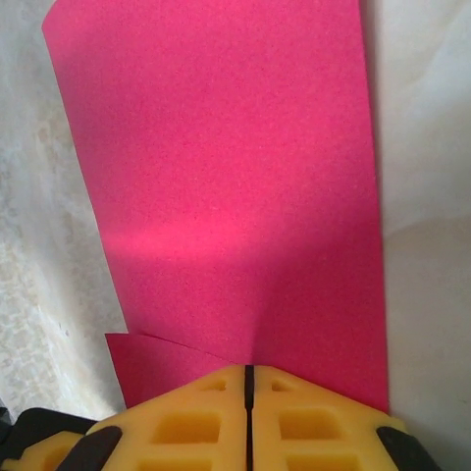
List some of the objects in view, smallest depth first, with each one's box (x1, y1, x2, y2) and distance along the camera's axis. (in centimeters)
- pink paper sheet: [43, 0, 388, 409], 8.4 cm
- pink paper sheet: [107, 334, 233, 407], 13.9 cm

